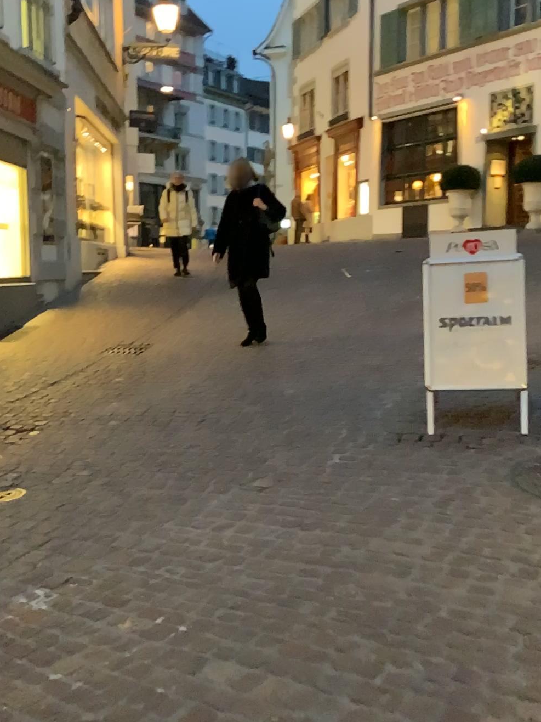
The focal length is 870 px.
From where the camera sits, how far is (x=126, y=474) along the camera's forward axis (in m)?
4.34

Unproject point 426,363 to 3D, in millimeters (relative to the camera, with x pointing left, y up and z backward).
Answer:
(-851, -13, -4736)

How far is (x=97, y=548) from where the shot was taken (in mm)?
3472

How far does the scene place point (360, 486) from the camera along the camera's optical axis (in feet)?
12.9

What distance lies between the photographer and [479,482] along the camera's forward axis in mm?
3885

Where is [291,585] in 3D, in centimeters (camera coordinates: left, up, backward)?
(-7, -77, -300)

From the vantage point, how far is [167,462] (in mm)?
4502

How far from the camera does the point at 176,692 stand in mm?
2404

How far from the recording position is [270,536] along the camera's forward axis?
3462 millimetres

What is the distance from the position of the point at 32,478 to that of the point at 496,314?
2580 mm

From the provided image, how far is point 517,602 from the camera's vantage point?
275cm

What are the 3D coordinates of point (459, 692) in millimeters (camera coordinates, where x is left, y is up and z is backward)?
(-496, -870, -2282)

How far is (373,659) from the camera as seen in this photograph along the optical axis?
2.48 meters
